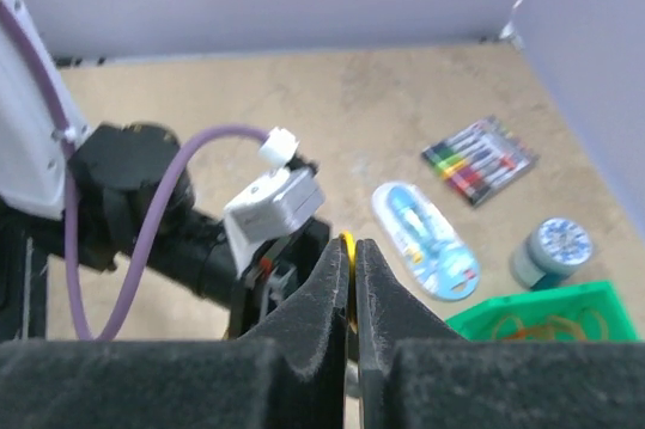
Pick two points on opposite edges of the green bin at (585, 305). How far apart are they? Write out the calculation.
Physical span: about 16.3 cm
Edge pixels: (464, 310), (625, 310)
Span in the image = 625 - 464 = 161 px
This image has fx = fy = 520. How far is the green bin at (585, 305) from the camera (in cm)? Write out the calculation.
Depth = focal length * physical span / span in the image = 520 * 16.3 / 161 = 52.6 cm
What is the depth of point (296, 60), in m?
0.76
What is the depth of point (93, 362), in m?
0.03
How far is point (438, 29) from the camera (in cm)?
88.3
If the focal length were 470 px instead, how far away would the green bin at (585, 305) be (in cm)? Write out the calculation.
Depth = focal length * physical span / span in the image = 470 * 16.3 / 161 = 47.6 cm
